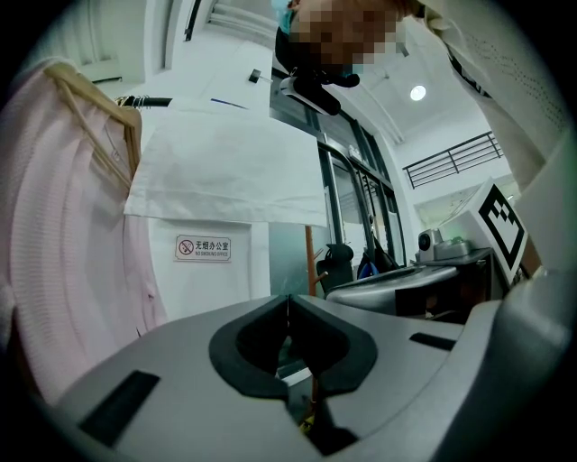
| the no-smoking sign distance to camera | 0.5m |
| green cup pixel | not in the image |
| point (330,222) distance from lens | 1.5m |
